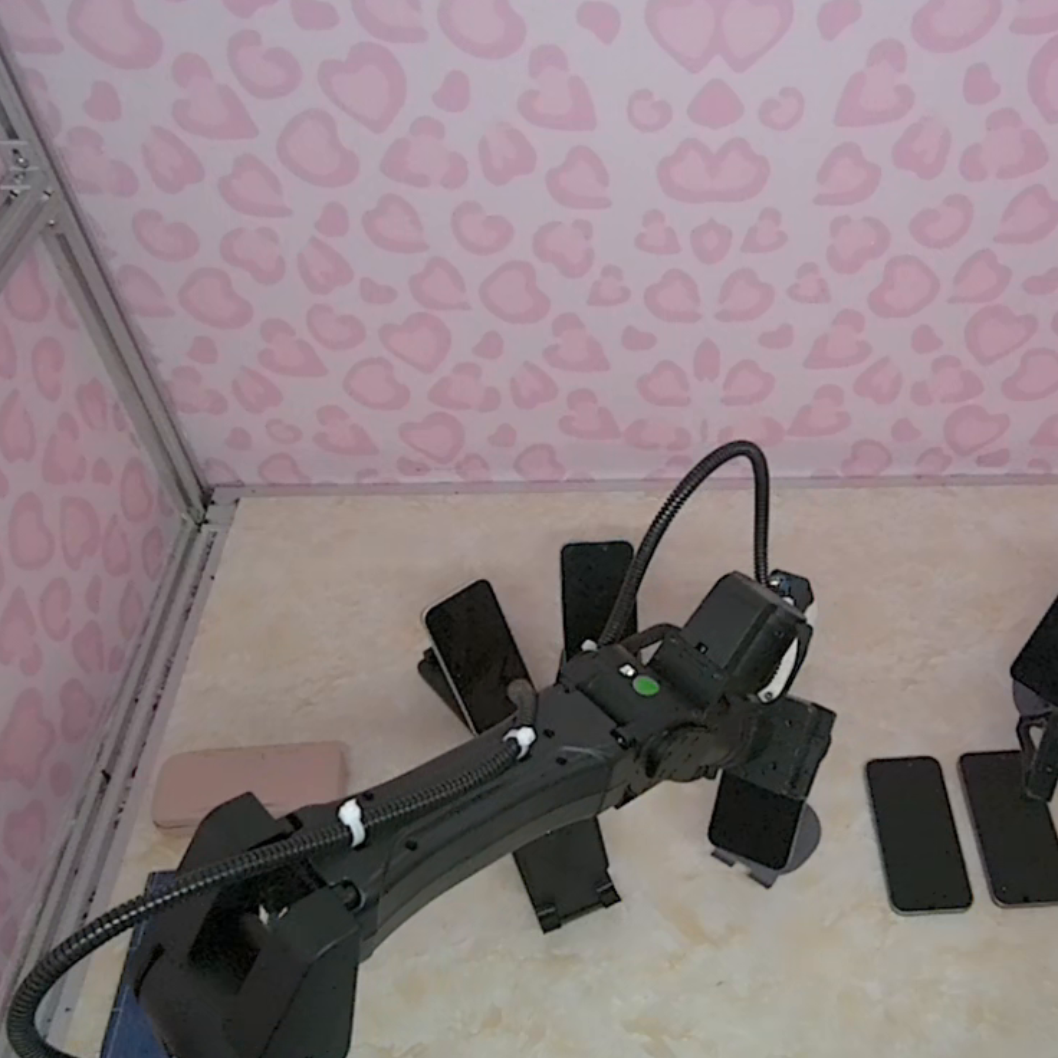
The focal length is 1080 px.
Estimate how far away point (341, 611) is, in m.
1.118
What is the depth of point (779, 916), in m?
0.909
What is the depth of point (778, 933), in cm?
90.2
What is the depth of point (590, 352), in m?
1.128
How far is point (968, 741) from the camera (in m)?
1.035
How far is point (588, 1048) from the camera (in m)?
0.842
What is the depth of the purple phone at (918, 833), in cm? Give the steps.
Edge pixels: (900, 756), (935, 910)
Physical size: about 14.0 cm
Size in the image = sqrt((935 - 900)^2 + (910 - 756)^2) = 158 px
Depth = focal length * physical size / size in the image = 1080 * 14.0 / 158 = 95.7 cm
